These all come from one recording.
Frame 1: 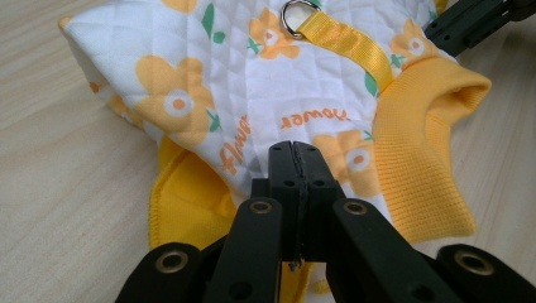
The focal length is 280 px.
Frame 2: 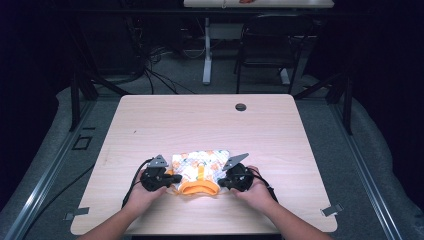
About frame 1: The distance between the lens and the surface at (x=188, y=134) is 87 millimeters.
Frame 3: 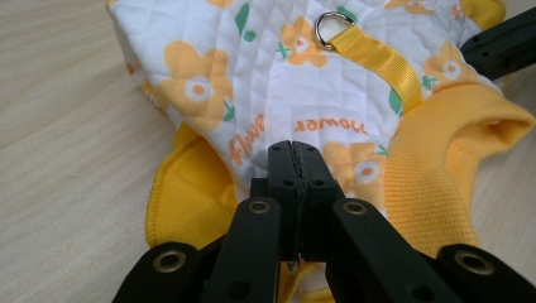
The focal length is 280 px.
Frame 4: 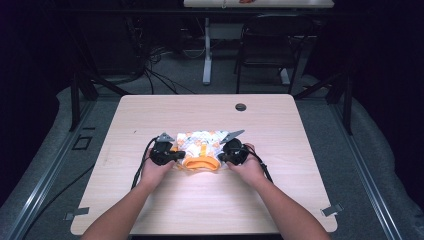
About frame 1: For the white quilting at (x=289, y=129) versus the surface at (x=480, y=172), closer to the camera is the white quilting at (x=289, y=129).
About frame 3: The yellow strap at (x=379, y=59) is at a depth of 127 millimeters.
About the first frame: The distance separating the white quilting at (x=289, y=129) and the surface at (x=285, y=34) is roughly 63 millimeters.
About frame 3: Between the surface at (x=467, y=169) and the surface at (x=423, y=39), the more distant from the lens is the surface at (x=423, y=39).
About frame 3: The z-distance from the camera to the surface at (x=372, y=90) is 118 millimeters.
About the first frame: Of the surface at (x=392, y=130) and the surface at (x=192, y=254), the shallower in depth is the surface at (x=192, y=254).
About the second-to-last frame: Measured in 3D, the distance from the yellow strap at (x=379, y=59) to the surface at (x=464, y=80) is 47 millimeters.
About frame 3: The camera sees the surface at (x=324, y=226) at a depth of 76 millimeters.
